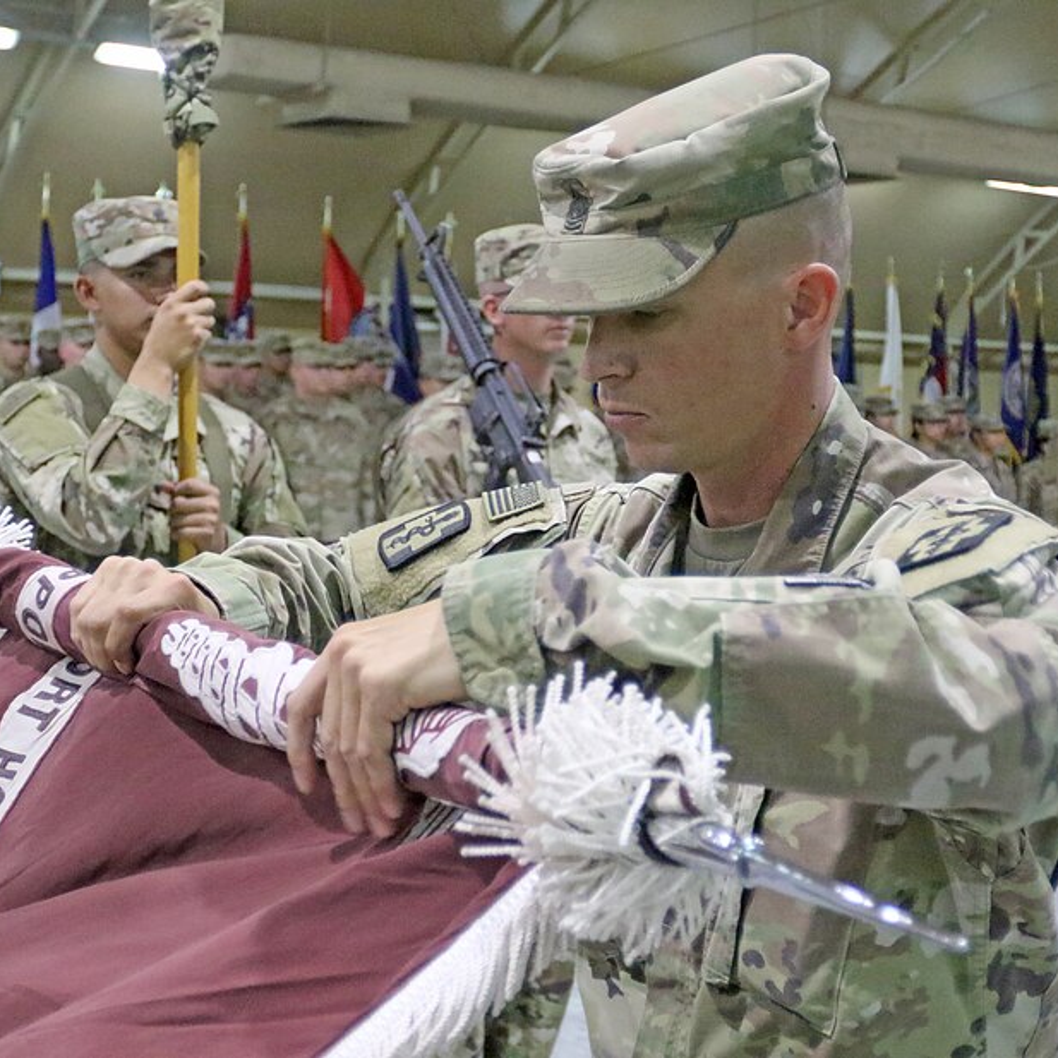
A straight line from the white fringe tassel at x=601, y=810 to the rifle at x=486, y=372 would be 2.8 metres long.
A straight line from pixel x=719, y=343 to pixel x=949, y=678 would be 0.4 metres long.
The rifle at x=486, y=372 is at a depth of 4.6 metres.
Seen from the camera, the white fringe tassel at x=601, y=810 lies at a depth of 1.8 metres.
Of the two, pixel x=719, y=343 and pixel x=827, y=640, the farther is pixel x=719, y=343.
